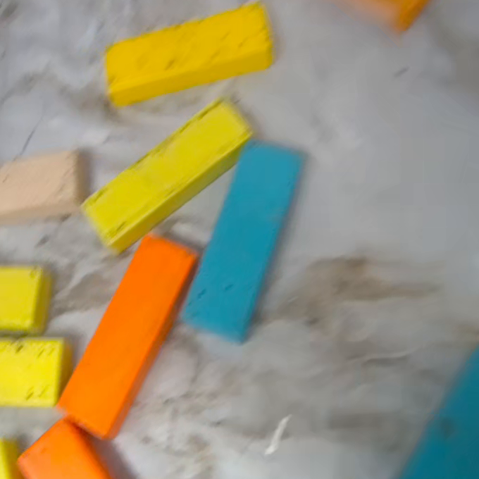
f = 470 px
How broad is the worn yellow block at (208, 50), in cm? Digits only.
3
